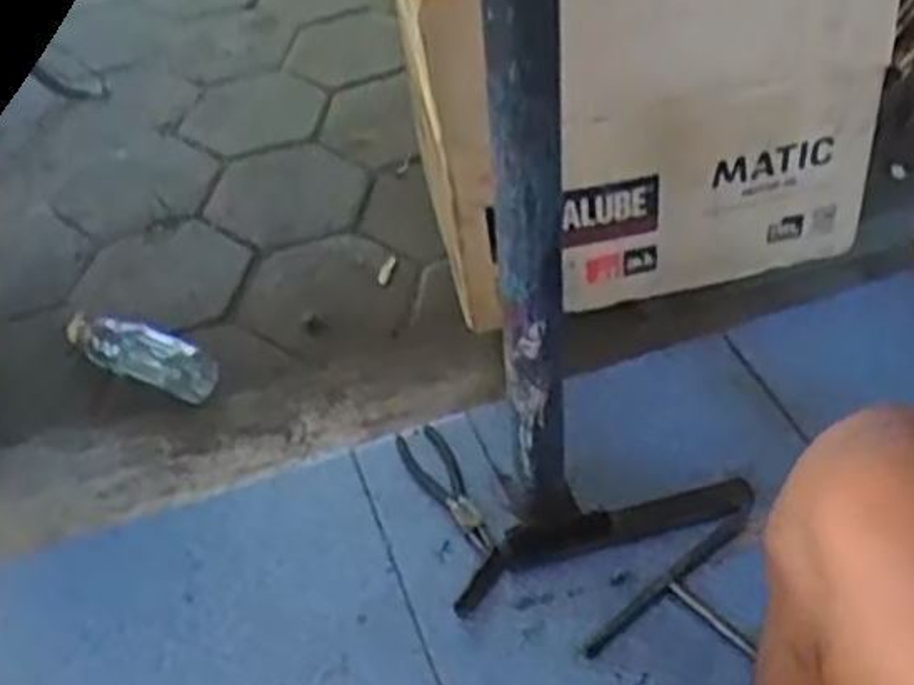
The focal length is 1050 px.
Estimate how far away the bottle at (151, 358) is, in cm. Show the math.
Opposite edges: (68, 324), (217, 383)
Real size: about 17.1 cm
Apparent size = sqrt((217 - 68)^2 + (383 - 324)^2) = 160 px
Depth = focal length * real size / apparent size = 1050 * 17.1 / 160 = 112.2 cm
